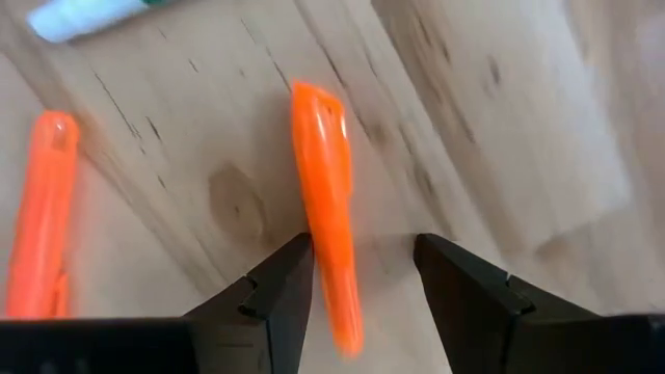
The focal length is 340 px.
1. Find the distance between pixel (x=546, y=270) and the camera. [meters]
It's roughly 0.105 m from the lens.
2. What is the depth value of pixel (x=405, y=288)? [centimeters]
Its depth is about 10.6 cm.
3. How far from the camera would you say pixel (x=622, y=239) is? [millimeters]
I'd say 102 mm.
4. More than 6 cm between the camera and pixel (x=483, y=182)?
yes
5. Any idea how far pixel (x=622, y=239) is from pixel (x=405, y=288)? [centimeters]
The distance is about 6.8 cm.
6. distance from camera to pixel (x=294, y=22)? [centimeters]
Approximately 8.8 cm.
